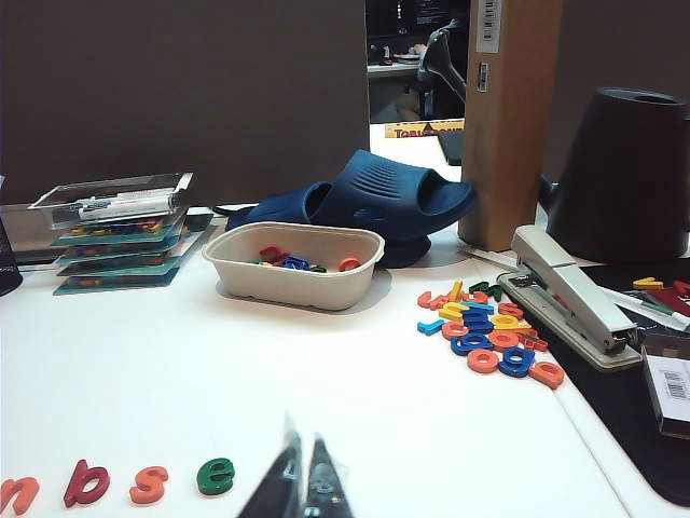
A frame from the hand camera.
the green rounded plastic letter at x=215, y=475 height off gripper centerline, wrist view: 0.192 m down
tool tip to the green rounded plastic letter at x=215, y=475 along axis: 0.125 m
the green rounded plastic letter at x=215, y=475 lateral side: Left
